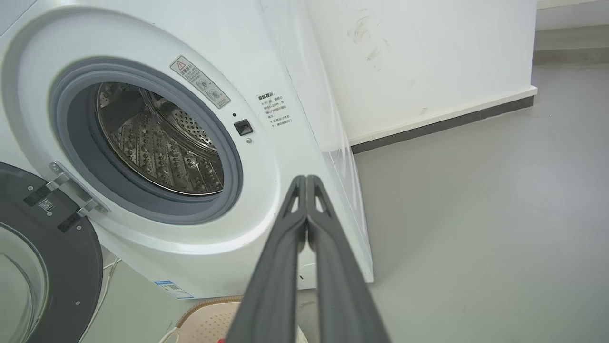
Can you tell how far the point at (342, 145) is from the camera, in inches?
26.7 in

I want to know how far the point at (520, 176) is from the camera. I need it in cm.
64.3 cm

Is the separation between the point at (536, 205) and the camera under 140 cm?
yes

